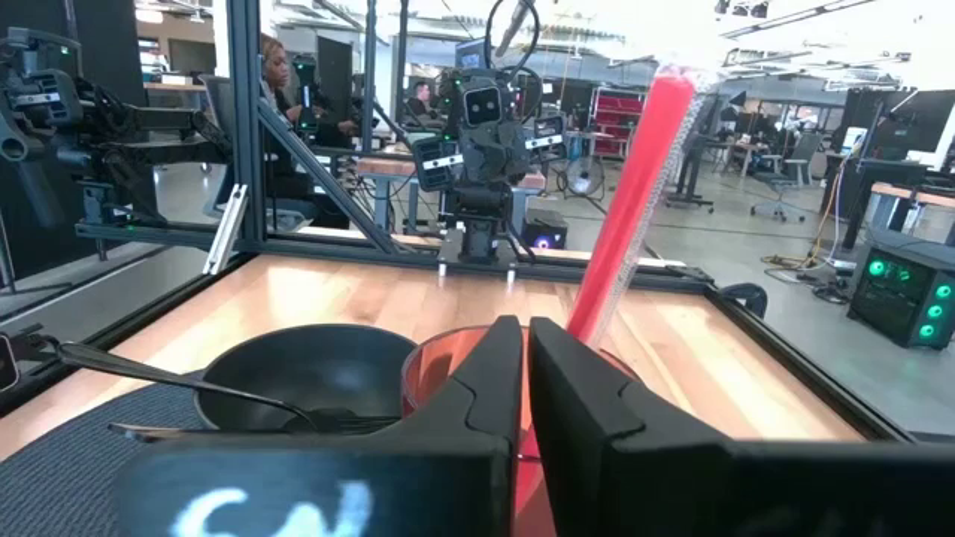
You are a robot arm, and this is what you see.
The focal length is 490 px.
Operator: What lateral correction lines the TCP up with the red straw at x=634, y=194?
Robot: Right by 16 mm.
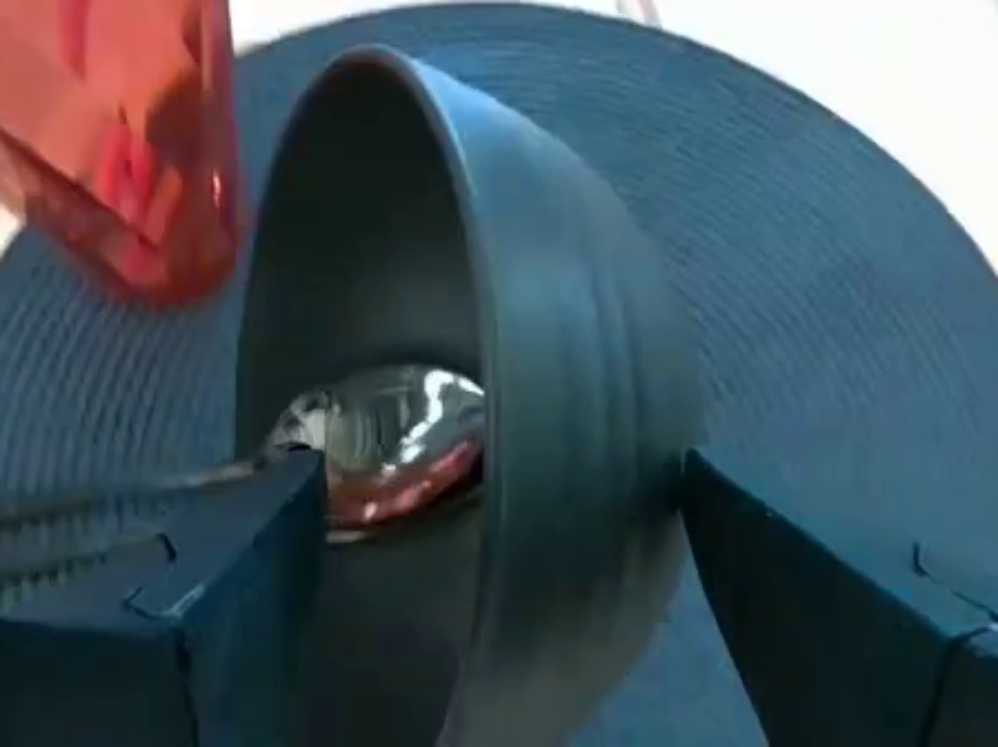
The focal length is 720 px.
Operator: What lateral correction lines the TCP up with the matt dark bowl at x=525, y=423?
Robot: Right by 3 mm.
